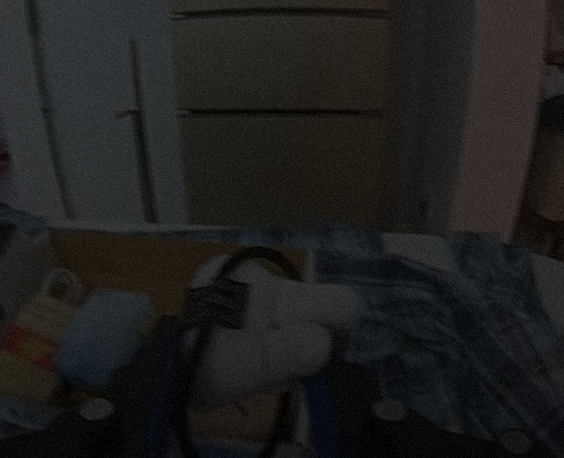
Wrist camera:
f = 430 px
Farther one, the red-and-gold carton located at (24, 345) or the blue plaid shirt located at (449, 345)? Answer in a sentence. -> Out of the red-and-gold carton located at (24, 345) and the blue plaid shirt located at (449, 345), the one further from the camera is the blue plaid shirt.
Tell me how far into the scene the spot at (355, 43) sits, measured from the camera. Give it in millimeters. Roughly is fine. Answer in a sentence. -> Looking through the camera, the spot at (355, 43) is about 957 millimetres away.
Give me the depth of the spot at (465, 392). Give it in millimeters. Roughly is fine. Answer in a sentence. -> The distance from the camera to the spot at (465, 392) is 250 millimetres.
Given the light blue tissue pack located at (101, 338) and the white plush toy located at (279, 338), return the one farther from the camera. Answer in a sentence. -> Of the pair the light blue tissue pack located at (101, 338) and the white plush toy located at (279, 338), the one farther out is the light blue tissue pack.
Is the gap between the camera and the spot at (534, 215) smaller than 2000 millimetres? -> yes
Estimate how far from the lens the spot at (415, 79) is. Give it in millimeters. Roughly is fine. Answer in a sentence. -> The spot at (415, 79) has a depth from the camera of 1504 millimetres.
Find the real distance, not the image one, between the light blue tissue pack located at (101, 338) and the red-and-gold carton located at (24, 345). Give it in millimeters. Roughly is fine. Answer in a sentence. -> A string stretched from the light blue tissue pack located at (101, 338) to the red-and-gold carton located at (24, 345) would measure 62 millimetres.
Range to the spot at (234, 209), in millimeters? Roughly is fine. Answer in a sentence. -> Looking through the camera, the spot at (234, 209) is about 1170 millimetres away.
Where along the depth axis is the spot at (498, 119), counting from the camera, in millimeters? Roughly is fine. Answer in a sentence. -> The distance between the lens and the spot at (498, 119) is 1104 millimetres.
